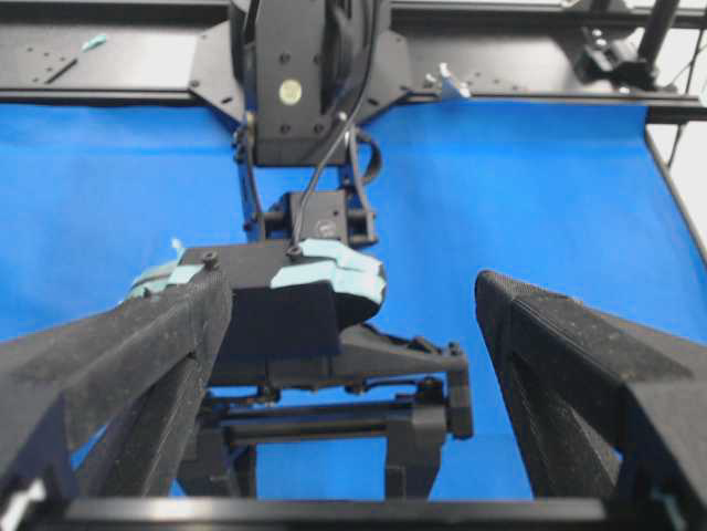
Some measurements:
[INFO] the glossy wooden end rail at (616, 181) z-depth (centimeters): Not in view.
[INFO] black rail pixel: (134, 45)
[INFO] camera depth of point (542, 340) (centimeters): 12.0
